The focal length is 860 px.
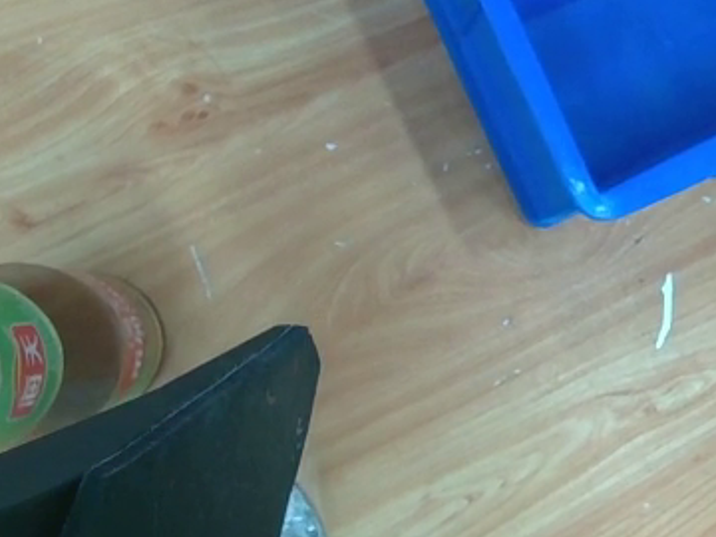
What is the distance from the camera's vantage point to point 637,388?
0.364 metres

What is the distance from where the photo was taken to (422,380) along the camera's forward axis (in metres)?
0.360

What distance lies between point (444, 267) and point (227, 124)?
0.104 metres

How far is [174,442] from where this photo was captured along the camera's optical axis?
0.104m

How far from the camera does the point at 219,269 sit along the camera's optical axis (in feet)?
1.177

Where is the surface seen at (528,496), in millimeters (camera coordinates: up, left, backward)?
(-97, -72, -360)

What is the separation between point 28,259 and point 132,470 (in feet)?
0.918

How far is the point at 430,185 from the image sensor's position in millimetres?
364

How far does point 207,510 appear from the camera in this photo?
0.114 metres

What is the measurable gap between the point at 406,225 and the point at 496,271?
1.67 inches

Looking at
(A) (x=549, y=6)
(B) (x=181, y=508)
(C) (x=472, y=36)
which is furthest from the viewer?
(A) (x=549, y=6)

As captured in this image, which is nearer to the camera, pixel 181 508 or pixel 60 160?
pixel 181 508

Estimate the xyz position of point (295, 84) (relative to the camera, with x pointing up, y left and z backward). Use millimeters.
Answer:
(75, 24, -363)

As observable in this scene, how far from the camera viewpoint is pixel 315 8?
365mm

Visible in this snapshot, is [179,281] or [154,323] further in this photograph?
[179,281]

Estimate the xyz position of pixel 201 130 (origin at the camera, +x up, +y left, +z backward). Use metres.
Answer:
(0.055, 0.059, -0.361)

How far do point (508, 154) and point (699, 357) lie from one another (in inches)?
5.02

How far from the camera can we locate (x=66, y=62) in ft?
1.179

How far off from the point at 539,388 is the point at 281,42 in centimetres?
17.9

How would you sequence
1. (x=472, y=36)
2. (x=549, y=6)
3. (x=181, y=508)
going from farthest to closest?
(x=549, y=6)
(x=472, y=36)
(x=181, y=508)

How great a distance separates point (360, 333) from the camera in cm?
36.0

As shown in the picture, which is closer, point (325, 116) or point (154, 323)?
point (154, 323)

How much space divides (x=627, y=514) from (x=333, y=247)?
0.560 ft
